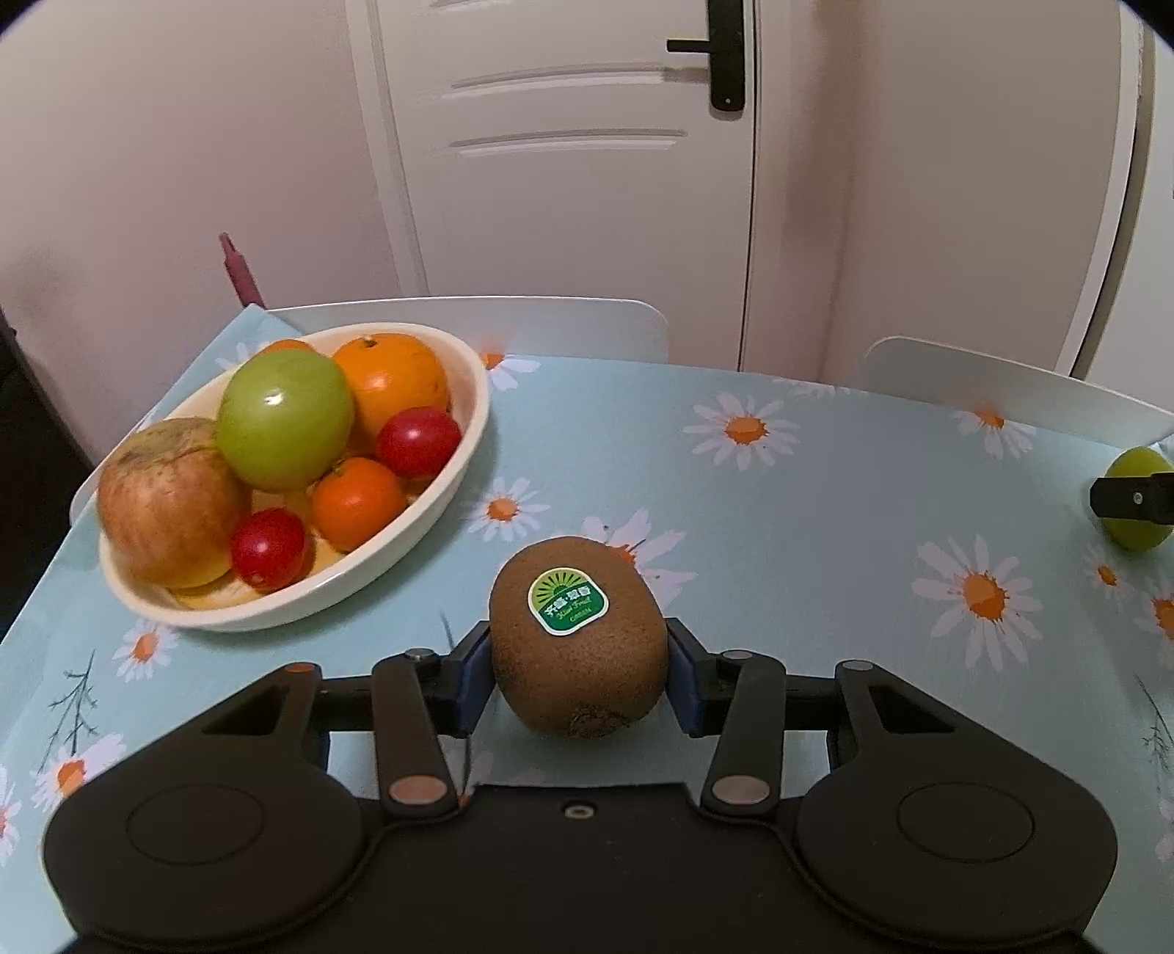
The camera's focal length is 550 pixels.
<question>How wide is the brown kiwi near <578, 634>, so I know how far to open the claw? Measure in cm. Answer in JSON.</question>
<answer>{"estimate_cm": 4.2}</answer>
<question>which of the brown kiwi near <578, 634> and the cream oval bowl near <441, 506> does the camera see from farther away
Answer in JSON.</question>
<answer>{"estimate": "cream oval bowl"}</answer>
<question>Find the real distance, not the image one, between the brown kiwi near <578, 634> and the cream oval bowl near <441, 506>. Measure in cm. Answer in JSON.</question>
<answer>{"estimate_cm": 9.5}</answer>
